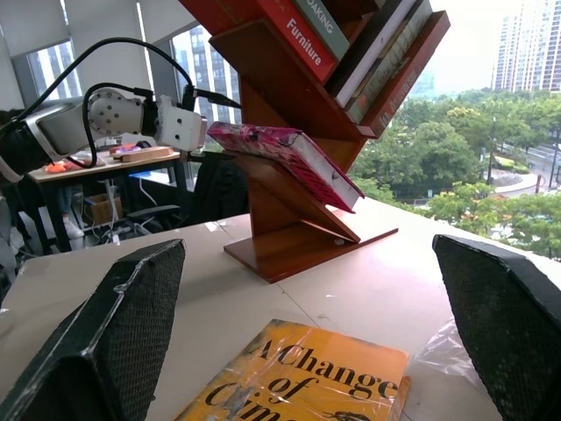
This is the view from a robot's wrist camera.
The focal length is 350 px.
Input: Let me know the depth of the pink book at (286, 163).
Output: 44.3 cm
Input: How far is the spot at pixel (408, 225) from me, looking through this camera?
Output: 66.5 cm
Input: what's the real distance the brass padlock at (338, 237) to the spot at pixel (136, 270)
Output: Brass padlock not visible
